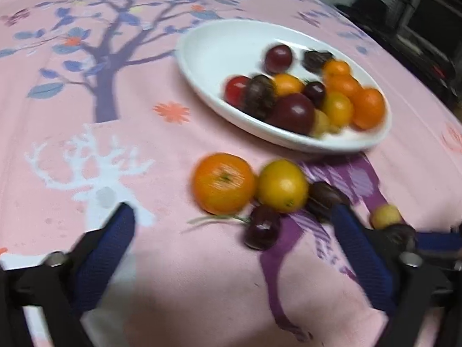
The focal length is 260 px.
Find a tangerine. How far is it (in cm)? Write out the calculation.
Pixel: (224, 180)
Edges: (191, 184), (256, 184)
Span in the image = 256 - 191 = 65 px
Physical span ≈ 4.1 cm
Depth = focal length × physical span / span in the image = 260 × 4.1 / 65 = 16.4 cm
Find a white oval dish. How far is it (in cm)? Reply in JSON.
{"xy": [219, 50], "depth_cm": 31.8}
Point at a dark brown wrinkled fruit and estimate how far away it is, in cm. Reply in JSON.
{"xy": [322, 197], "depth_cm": 16.9}
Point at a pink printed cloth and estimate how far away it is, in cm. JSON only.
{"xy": [59, 111], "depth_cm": 20.0}
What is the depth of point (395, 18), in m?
1.278
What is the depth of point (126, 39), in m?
0.312
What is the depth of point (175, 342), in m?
0.105
